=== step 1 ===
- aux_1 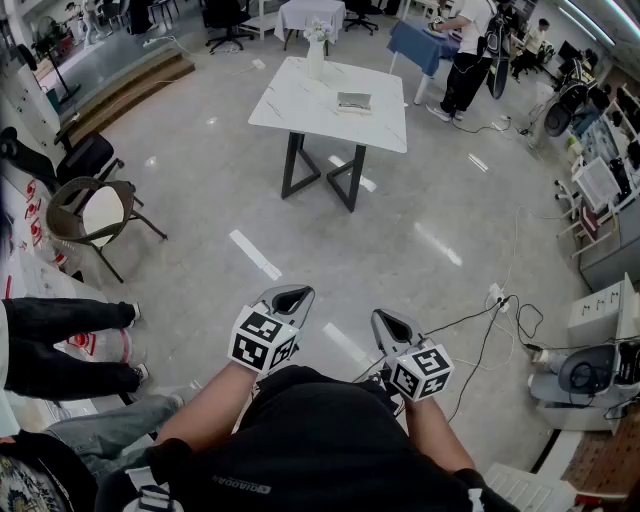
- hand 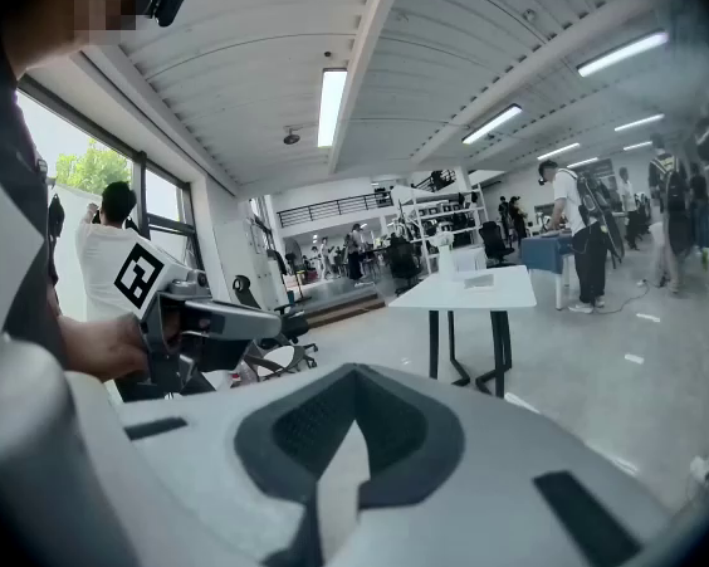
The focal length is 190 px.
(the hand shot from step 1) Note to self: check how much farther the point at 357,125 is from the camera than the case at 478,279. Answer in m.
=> 1.35 m
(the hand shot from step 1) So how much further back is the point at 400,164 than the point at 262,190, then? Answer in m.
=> 0.55 m
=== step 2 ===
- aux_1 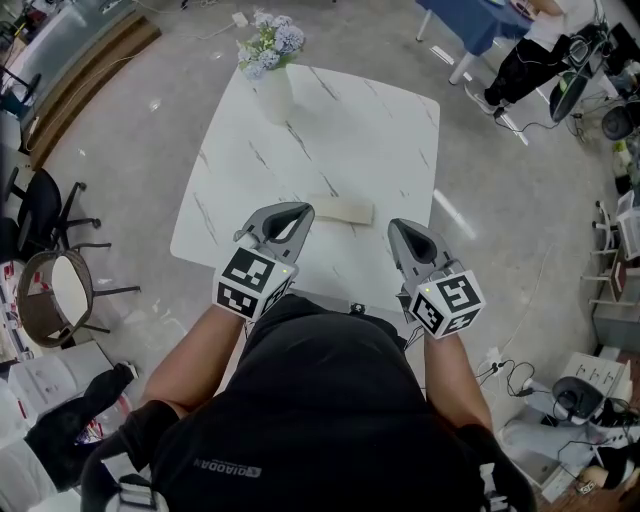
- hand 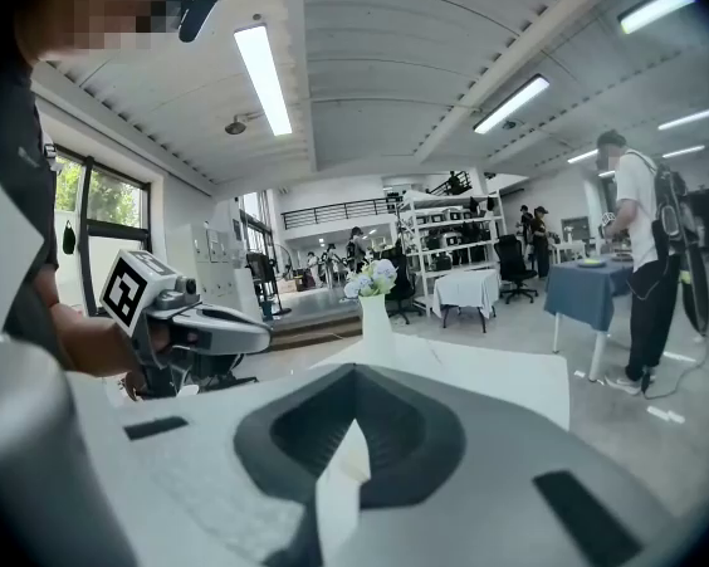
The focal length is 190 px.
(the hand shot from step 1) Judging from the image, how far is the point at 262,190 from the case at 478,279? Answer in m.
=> 3.76 m
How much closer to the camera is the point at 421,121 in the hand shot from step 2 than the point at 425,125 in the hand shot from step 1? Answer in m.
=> 0.36 m
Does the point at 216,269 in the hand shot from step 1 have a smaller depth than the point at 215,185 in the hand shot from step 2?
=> yes
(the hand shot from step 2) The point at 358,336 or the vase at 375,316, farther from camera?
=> the point at 358,336
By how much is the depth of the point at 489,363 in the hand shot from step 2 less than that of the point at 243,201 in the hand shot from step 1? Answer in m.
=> 3.04 m
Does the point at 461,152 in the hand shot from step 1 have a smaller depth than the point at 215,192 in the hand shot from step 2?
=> no
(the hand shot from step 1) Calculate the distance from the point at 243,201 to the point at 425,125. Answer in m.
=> 3.84 m
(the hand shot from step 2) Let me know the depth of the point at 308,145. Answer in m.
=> 2.09 m
